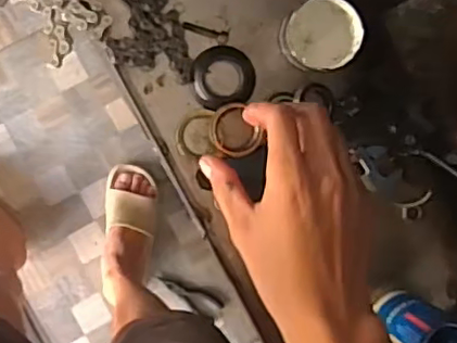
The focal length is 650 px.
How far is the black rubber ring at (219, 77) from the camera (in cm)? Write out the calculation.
Endpoints: (215, 45), (215, 111)
Actual size ≈ 5.1 cm
Apparent size = 111 − 45 = 66 px
Distance from the camera = focal length × actual size / apparent size = 650 × 5.1 / 66 = 50.2 cm
